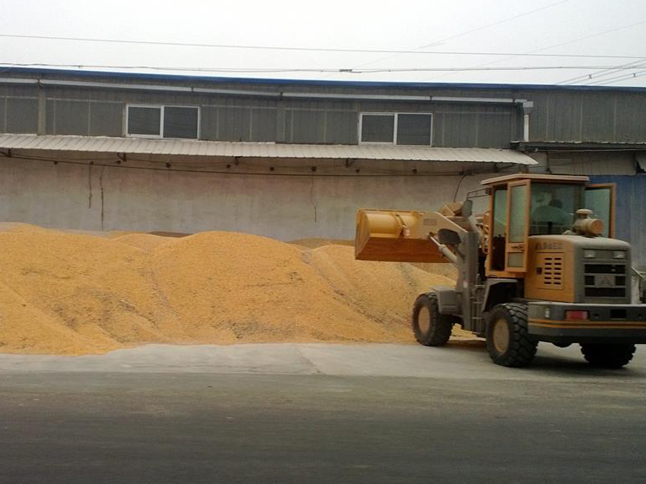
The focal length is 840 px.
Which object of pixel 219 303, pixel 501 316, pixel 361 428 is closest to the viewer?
pixel 361 428

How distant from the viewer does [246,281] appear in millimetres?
17186

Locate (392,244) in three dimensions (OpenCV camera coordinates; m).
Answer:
(1.28, 0.04, 15.71)

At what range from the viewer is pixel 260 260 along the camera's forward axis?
59.0ft

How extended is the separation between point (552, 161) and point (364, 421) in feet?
57.4

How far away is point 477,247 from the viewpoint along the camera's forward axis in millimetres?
14772

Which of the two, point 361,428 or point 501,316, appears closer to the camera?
point 361,428

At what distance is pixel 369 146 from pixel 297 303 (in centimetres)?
776

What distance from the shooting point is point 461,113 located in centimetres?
2392

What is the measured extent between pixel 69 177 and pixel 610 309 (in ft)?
47.9

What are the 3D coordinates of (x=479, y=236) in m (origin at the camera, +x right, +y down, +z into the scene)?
(2.71, -0.09, 14.76)

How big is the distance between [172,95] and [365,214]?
9.35 meters

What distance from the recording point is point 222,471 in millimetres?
5988

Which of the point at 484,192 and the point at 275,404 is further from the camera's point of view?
the point at 484,192

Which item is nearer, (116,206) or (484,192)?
(484,192)

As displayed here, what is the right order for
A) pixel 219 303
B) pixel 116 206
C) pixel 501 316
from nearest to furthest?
pixel 501 316, pixel 219 303, pixel 116 206

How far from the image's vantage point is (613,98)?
24.3 m

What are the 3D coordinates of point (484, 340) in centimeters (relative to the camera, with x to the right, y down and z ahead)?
(311, 191, 1639)

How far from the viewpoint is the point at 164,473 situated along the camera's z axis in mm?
5881

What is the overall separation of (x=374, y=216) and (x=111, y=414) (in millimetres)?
8541

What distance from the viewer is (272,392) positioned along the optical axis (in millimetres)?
9756

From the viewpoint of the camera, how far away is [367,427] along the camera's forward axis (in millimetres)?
7752

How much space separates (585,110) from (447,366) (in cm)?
1372
